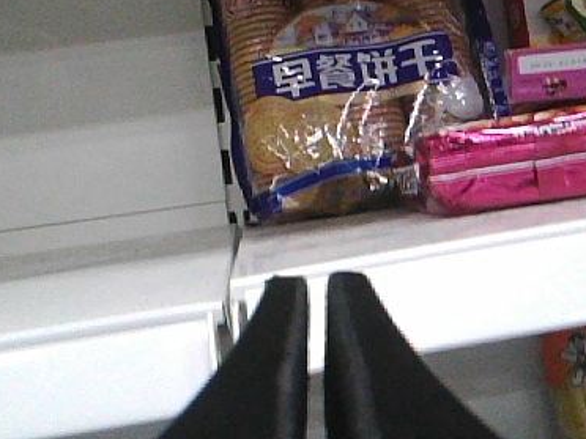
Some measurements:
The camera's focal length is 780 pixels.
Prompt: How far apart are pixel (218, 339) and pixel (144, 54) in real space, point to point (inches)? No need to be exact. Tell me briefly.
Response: distance from pixel (218, 339) to pixel (144, 54) is roughly 15 in

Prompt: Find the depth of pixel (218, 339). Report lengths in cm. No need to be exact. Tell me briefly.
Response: From where the picture was taken, pixel (218, 339) is about 28 cm away.

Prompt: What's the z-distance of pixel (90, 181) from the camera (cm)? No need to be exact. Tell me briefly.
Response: In this image, the depth of pixel (90, 181) is roughly 62 cm.

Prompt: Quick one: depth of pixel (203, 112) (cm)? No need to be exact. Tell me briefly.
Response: Measured from the camera, pixel (203, 112) is 61 cm away.

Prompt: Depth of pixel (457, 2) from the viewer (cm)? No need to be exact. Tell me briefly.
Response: From the lens, pixel (457, 2) is about 55 cm away.

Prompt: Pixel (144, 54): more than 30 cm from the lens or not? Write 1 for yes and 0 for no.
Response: 1

